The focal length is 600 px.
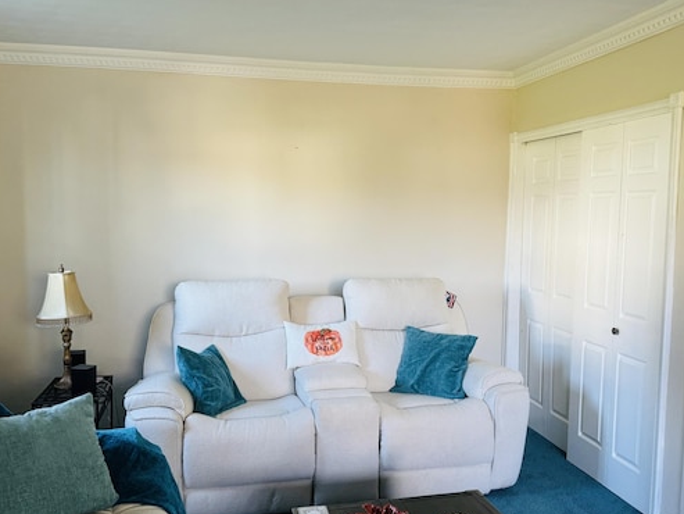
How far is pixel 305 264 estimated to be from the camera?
4031mm

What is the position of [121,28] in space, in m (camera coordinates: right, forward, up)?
(-1.18, 3.22, 1.22)

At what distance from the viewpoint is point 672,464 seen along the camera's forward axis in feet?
9.13

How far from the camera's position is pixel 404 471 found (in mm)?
3039

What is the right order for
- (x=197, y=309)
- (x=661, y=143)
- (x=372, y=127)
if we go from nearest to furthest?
(x=661, y=143) → (x=197, y=309) → (x=372, y=127)

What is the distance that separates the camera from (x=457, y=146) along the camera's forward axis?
424 centimetres

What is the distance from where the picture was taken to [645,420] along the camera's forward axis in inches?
118

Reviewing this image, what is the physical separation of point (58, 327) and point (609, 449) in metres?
3.29

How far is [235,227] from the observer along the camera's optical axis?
154 inches

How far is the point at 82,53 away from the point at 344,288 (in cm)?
213

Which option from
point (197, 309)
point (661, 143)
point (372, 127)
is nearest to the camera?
point (661, 143)

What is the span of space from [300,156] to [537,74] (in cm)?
165

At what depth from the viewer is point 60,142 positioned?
12.0 ft

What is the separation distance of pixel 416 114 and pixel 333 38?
1015mm

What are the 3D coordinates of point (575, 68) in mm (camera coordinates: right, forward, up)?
(1384, 3579, 1116)

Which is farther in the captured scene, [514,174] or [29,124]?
[514,174]

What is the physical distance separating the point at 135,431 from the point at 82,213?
5.94 feet

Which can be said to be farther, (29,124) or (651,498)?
(29,124)

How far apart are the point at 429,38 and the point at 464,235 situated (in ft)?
4.79

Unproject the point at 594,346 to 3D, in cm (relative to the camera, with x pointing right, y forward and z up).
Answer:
(144, 341, -51)

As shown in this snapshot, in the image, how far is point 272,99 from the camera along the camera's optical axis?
3933 millimetres

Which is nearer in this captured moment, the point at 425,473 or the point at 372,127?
the point at 425,473

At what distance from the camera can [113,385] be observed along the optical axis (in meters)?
3.78
